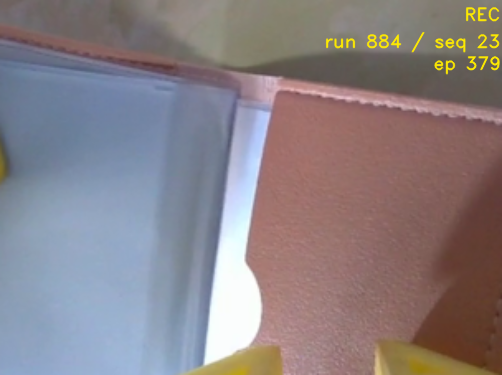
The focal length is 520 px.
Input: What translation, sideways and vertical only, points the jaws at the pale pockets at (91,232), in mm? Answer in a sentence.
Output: 58 millimetres left and 5 millimetres up should do it.
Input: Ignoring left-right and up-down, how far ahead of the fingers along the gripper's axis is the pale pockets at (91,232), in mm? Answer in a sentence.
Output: That'd be 38 millimetres.
